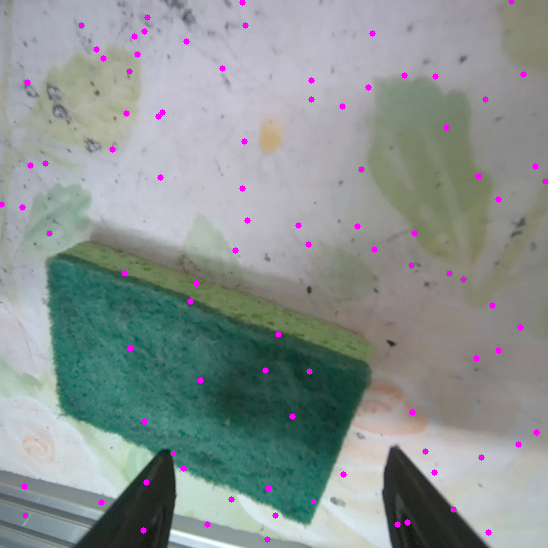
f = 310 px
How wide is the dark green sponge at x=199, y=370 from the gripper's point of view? approx. 0.072 m
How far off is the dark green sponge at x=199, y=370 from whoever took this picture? approx. 0.105 m
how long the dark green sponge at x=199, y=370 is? approx. 0.115 m
